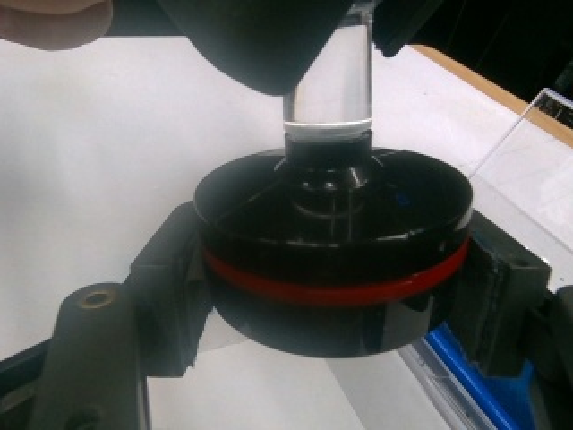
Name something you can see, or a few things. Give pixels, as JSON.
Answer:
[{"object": "clear handle", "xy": [328, 88]}, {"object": "red band", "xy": [333, 289]}]

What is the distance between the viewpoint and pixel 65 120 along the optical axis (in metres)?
0.27

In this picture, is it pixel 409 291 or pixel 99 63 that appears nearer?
pixel 409 291

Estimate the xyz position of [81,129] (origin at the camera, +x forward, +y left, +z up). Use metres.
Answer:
(0.265, 0.140, 0.058)

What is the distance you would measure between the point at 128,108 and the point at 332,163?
261 mm

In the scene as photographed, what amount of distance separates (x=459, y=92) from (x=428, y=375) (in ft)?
1.16

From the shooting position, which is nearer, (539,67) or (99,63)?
(99,63)

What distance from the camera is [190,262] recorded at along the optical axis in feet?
0.26

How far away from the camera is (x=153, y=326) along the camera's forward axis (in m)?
0.07

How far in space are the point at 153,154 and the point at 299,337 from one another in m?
0.21

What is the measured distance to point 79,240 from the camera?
0.20 m

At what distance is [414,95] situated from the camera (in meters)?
0.40

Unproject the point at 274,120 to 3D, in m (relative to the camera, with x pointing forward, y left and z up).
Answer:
(0.316, 0.009, 0.076)

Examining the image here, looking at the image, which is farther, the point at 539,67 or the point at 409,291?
the point at 539,67

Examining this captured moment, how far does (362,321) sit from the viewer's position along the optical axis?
0.236 ft

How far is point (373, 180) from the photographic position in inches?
3.21

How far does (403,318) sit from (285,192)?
0.111 feet

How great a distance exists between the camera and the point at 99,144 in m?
0.26
